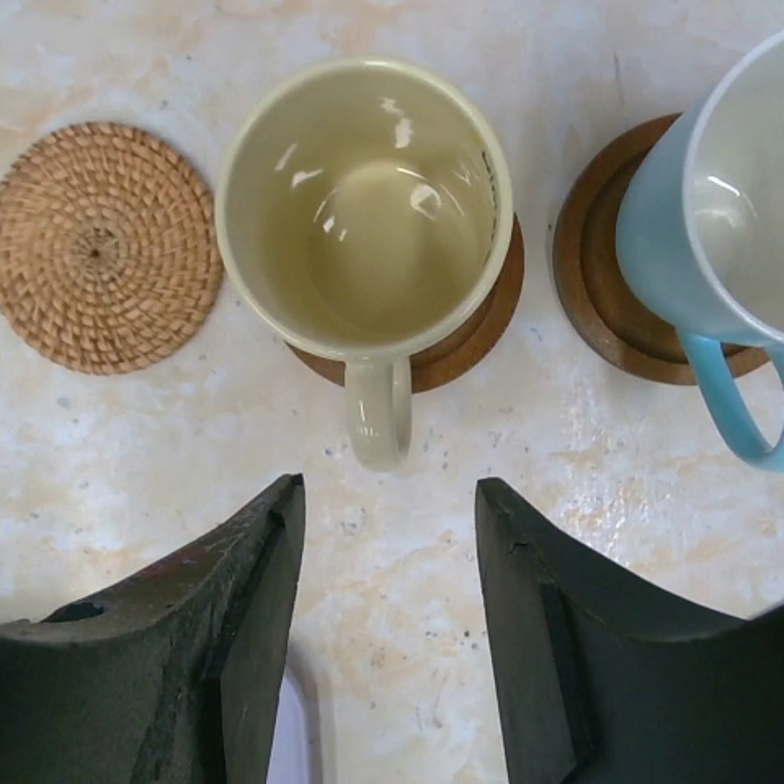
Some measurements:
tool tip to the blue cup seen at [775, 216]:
191 millimetres
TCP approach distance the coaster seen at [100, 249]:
145 millimetres
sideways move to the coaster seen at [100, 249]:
left: 128 millimetres
